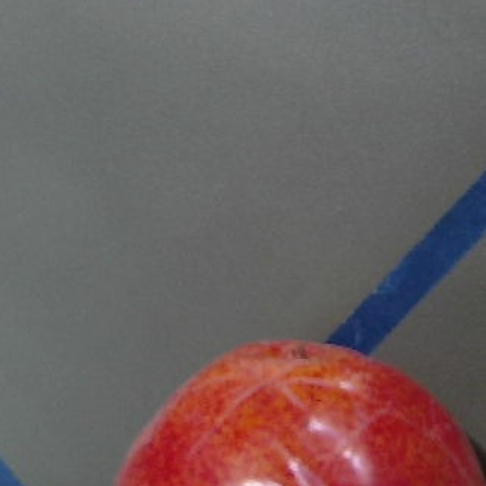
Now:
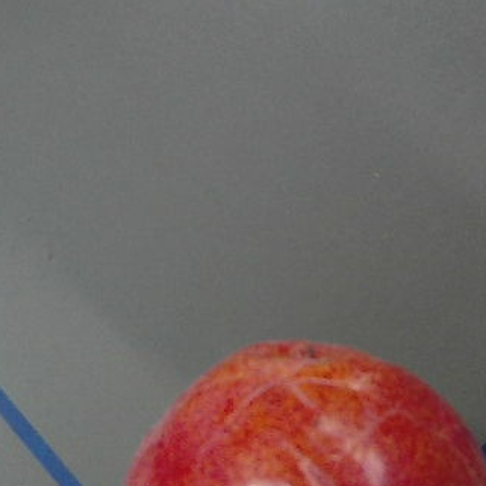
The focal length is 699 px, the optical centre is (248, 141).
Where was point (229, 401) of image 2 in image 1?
moved
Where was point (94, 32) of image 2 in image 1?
out of view
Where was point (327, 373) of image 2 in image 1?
moved
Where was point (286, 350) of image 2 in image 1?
moved
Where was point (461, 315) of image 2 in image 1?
out of view
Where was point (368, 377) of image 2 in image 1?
moved
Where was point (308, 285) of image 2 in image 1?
out of view
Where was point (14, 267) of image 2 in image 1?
out of view
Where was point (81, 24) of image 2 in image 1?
out of view
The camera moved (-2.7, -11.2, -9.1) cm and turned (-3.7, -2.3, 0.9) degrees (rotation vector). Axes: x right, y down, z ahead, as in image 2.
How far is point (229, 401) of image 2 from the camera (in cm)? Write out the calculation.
In image 1: it moved, so can't triangulate
Depth by eye ≈ 16.2 cm
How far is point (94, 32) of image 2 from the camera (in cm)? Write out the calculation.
In image 1: out of view, so can't triangulate
Depth by eye ≈ 31.4 cm
